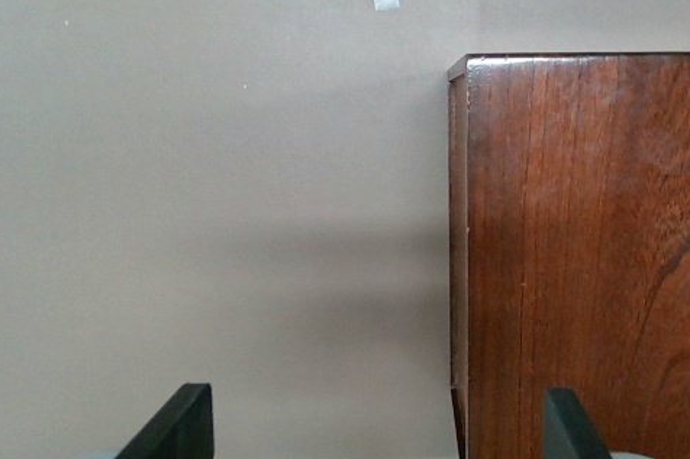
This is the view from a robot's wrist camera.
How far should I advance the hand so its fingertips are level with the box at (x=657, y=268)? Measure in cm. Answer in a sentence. Depth-wise, along the approach, the box at (x=657, y=268) lies in front of the fingers by 21.1cm.
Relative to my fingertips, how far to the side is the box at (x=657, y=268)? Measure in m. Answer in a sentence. Measured left/right from the fingertips, the box at (x=657, y=268) sits 0.173m to the right.
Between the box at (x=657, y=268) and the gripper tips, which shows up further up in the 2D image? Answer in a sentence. The box at (x=657, y=268) is further up in the 2D image.
